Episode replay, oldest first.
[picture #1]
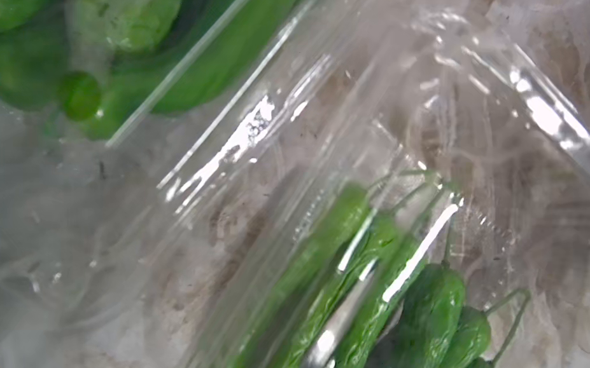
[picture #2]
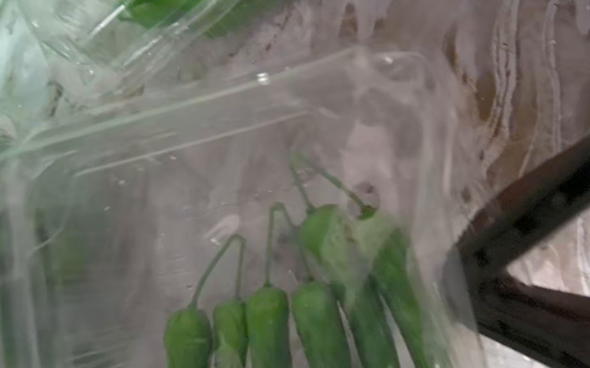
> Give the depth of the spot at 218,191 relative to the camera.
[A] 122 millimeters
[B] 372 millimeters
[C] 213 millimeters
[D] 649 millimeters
C
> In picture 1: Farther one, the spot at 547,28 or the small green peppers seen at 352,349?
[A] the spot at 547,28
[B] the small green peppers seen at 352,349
A
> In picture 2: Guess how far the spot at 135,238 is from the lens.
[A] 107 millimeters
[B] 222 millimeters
B
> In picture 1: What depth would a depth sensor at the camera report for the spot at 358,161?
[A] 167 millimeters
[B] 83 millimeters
A
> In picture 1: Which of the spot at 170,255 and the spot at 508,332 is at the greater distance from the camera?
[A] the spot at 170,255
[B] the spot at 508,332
B
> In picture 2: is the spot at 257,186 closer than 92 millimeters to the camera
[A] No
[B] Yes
A
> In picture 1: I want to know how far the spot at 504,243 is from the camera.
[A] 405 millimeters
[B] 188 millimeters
B
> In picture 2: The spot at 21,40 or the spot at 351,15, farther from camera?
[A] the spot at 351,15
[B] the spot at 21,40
B
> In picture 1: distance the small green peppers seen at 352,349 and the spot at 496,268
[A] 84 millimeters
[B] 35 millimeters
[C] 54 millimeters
A
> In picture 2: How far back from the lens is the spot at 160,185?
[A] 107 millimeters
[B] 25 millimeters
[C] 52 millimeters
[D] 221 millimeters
D
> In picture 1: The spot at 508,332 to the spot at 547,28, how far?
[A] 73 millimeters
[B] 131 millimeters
B
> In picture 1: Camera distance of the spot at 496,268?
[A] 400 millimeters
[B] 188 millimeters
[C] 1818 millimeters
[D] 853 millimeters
B
